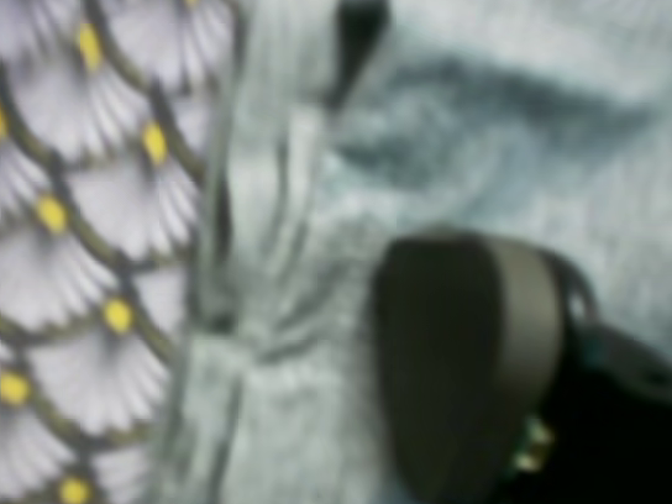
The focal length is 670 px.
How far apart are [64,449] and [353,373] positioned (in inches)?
2.57

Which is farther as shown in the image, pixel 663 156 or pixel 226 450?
pixel 663 156

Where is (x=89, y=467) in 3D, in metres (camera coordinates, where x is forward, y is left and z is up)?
(0.137, 0.053, -0.047)

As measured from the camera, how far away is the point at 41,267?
14.3cm

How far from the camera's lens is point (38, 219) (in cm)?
14.5

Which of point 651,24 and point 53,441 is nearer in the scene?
point 53,441

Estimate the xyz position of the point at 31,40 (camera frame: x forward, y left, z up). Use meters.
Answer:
(0.151, 0.071, 0.051)

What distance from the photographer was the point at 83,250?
14.5 cm

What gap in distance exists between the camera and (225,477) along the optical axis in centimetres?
13.2

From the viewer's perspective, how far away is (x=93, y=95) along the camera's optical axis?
0.151 metres

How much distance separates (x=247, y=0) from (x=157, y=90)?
0.029 metres

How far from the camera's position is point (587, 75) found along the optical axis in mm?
160

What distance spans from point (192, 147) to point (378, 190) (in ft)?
0.138

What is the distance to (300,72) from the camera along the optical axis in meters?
0.154

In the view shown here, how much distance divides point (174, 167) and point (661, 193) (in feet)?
0.333

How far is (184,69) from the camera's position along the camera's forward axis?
15.4 centimetres

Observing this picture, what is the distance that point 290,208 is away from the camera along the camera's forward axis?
0.143 metres

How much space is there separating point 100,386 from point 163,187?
0.047 meters

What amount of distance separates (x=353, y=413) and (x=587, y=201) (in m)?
0.066

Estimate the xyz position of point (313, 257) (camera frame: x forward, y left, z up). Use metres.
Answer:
(0.142, 0.005, -0.001)
